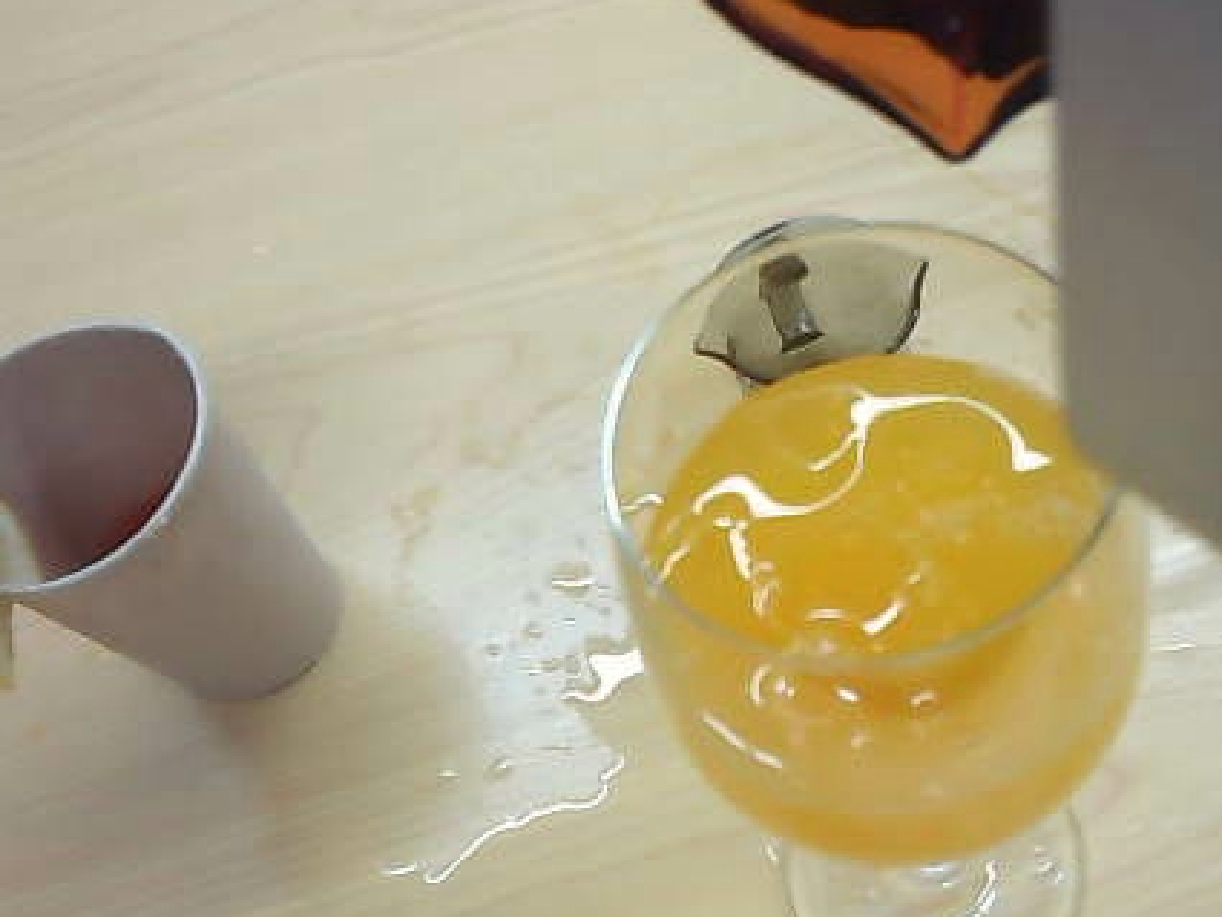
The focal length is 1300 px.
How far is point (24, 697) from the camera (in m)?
0.392
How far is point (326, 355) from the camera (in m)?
0.438
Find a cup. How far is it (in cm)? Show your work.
Position in the image: (179, 561)
Endpoints: (48, 617), (230, 434)
Apparent size = √((230 − 48)² + (617 − 434)²) = 258 px
Actual size ≈ 5.9 cm
Depth = focal length × actual size ÷ apparent size = 1300 × 5.9 ÷ 258 = 29.7 cm
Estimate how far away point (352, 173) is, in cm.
47.6
